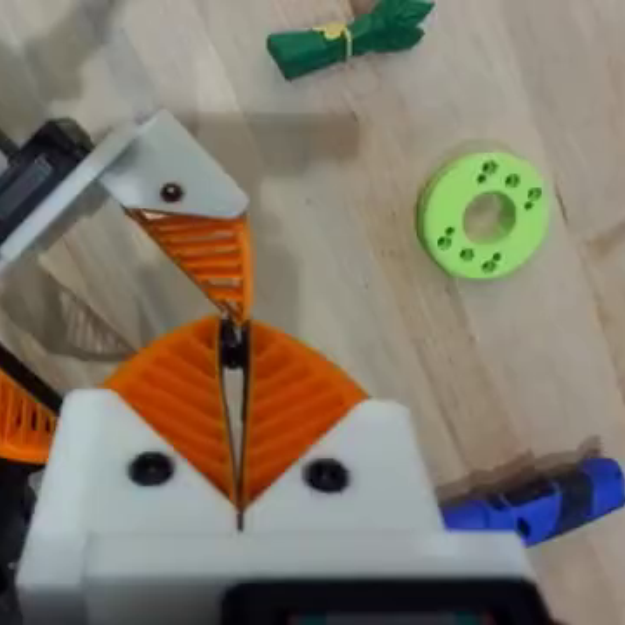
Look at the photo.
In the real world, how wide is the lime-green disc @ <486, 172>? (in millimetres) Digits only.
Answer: 89
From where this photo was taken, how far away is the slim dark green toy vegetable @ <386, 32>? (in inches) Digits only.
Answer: 15.6
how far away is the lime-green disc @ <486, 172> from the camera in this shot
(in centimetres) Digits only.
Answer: 43.0
